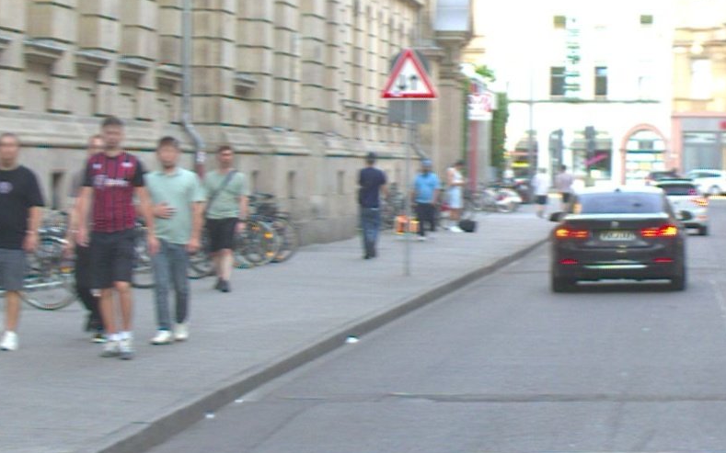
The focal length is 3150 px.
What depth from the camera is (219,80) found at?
5158cm

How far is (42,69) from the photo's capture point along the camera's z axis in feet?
126

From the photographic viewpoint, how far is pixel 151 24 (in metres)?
47.4

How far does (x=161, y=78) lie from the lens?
154ft
